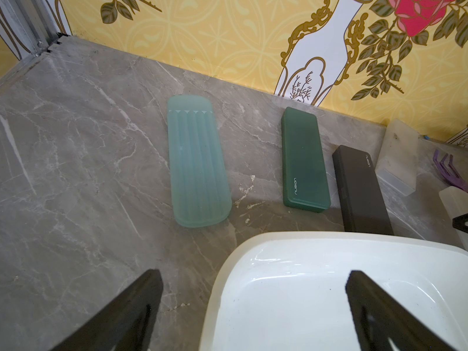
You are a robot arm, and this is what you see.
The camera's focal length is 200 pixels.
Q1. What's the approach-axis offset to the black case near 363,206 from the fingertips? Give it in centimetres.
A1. 19.3 centimetres or so.

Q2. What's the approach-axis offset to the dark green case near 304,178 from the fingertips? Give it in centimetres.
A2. 21.0 centimetres or so.

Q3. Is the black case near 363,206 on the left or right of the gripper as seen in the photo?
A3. Going by the photo, right.

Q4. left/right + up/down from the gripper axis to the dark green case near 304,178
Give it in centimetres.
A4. Move the gripper 8.5 centimetres right and 6.4 centimetres down.

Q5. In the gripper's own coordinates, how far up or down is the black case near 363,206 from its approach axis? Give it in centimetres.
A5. In gripper coordinates, the vertical correction needed to align with the black case near 363,206 is 10.3 centimetres down.

